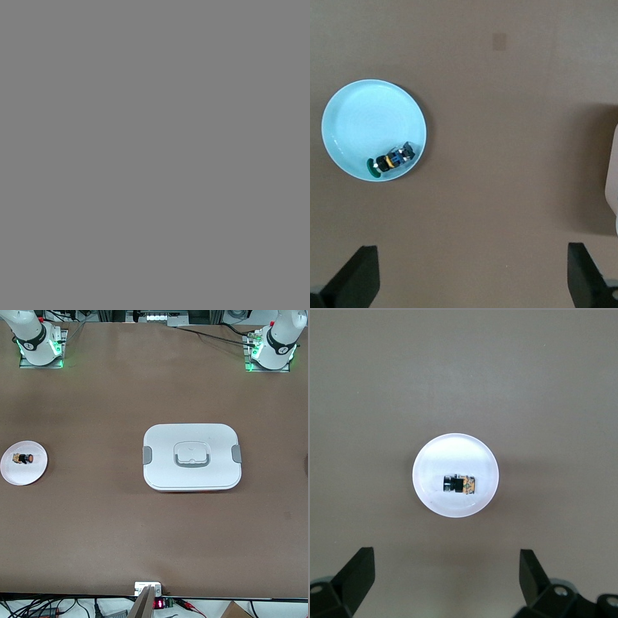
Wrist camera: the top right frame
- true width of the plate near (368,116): 18.7 cm.
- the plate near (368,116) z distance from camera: 57.8 cm.
